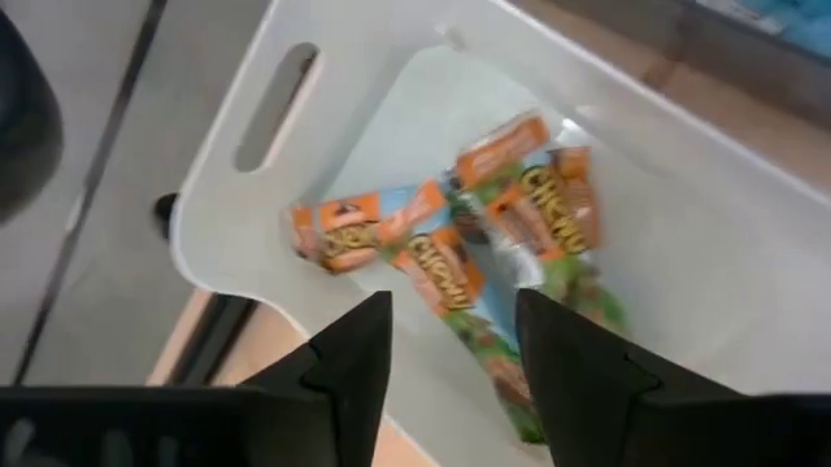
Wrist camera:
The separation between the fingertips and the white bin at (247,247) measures 10.5 centimeters.
